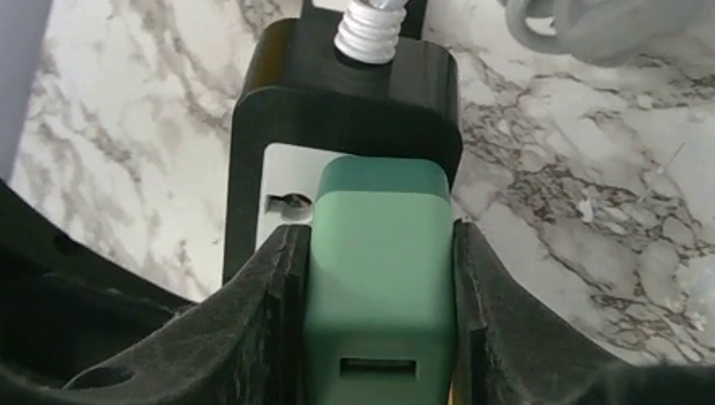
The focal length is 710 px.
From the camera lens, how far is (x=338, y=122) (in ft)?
0.48

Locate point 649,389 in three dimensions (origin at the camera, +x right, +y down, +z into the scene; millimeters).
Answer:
(14, 9, 33)

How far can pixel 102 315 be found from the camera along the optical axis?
22.0cm

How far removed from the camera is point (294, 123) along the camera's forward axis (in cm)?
14.7

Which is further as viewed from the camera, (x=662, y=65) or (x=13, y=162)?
(x=13, y=162)

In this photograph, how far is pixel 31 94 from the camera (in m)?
0.61

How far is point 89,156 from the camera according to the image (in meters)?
0.54

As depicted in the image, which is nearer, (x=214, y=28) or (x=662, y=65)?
(x=662, y=65)

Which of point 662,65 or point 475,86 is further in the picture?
point 475,86

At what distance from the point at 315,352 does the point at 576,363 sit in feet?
0.18

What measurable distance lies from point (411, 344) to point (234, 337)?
4.0 cm

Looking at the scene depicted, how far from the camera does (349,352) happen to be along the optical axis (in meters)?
0.12

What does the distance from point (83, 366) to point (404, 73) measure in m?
0.15

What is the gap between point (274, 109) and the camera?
0.476 ft

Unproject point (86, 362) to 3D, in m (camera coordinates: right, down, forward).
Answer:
(-0.085, 0.050, 0.233)

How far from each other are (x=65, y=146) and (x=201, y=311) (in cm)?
51.6

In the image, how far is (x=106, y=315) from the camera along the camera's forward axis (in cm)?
22.0

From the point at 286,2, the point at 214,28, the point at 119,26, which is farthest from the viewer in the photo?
the point at 119,26

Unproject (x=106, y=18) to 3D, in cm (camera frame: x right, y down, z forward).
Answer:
(-18.1, -13.3, 51.2)

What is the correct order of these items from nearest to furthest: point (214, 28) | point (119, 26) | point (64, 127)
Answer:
point (214, 28) < point (119, 26) < point (64, 127)

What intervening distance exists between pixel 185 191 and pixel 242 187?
30.8 cm

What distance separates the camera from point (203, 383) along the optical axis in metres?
0.07

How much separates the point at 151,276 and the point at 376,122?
0.38m
